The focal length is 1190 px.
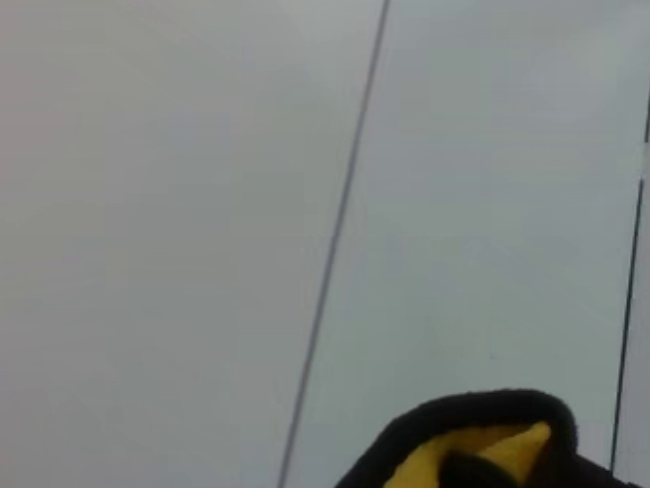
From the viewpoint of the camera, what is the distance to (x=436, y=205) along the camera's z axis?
75.8 centimetres

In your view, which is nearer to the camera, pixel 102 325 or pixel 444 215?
pixel 102 325

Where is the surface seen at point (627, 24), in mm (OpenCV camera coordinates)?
(263, -190, 1056)

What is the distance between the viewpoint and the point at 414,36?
767 millimetres

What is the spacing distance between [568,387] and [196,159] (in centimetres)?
39.8

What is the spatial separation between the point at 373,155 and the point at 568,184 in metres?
0.260

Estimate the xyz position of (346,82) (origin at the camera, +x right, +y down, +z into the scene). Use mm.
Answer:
(13, -93, 699)

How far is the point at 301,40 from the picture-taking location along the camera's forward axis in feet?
2.196

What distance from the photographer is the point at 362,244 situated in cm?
68.8

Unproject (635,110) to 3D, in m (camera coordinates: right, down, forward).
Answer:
(0.269, -0.115, 1.042)

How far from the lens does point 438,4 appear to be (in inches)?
31.32

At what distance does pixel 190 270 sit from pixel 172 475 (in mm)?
99

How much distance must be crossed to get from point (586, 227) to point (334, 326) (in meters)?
0.344

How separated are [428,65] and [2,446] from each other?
1.340ft

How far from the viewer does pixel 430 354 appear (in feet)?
2.395

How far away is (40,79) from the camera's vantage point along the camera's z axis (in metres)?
0.517

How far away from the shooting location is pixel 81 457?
1.660ft

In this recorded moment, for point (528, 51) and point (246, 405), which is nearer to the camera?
point (246, 405)

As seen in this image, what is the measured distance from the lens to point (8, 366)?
483mm

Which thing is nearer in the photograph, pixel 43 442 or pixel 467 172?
pixel 43 442

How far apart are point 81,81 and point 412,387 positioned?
0.284m
